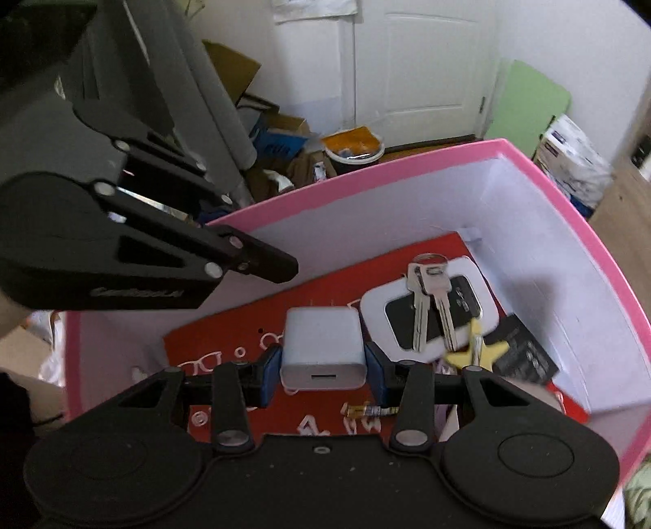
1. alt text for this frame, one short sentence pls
A black gripper closes around a small white power adapter over a pink-rimmed bin of odds and ends.
2. What's the camera's distance to the box @ (366,179) in cm? No need to be exact. Write numbers in words.
Fifteen centimetres
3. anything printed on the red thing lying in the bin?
Yes, it has white lettering or line designs on it, partly covered by other items.
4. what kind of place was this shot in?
a cluttered room indoors
5. Say how far the white USB charger @ (324,350) is from the box @ (366,179). Report lengths in cm. No need to be exact. Write numbers in words.
Nine centimetres
